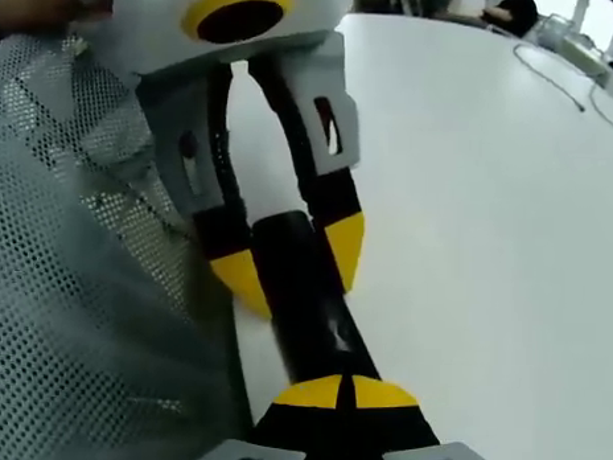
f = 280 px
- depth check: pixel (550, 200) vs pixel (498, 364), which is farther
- Pixel (550, 200)
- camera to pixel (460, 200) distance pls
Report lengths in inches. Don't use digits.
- Eight inches
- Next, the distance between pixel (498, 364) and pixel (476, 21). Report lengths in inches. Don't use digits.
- Eighty-seven inches
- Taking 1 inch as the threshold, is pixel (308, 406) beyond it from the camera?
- Yes
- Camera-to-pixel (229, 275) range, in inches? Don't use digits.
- Six inches
